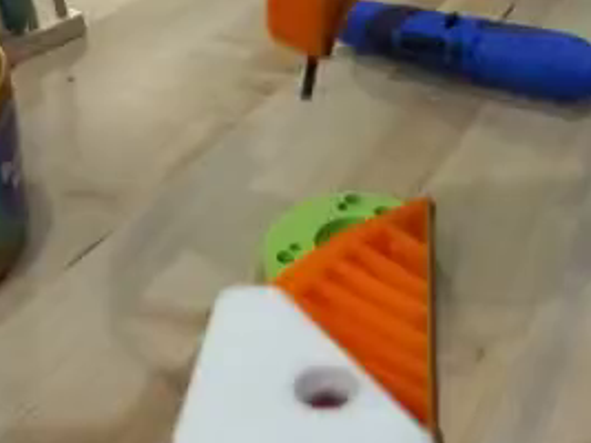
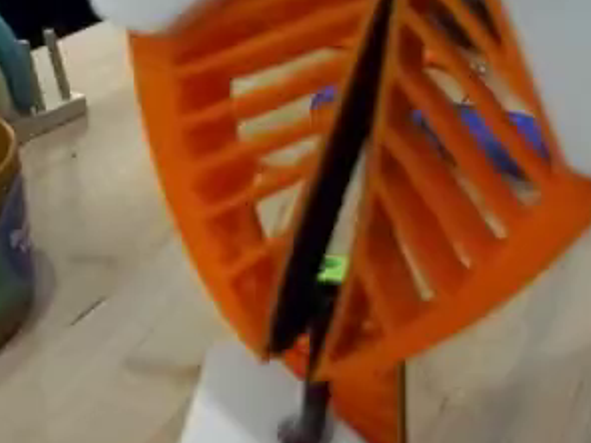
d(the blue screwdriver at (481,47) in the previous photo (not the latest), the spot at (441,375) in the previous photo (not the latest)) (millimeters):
268
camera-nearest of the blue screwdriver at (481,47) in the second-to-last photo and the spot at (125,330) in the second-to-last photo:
spot at (125,330) in the second-to-last photo
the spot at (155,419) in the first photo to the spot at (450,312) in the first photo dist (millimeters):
143
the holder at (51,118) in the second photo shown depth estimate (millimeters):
628
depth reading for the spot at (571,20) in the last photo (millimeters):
105
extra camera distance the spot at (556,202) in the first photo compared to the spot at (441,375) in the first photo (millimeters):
95
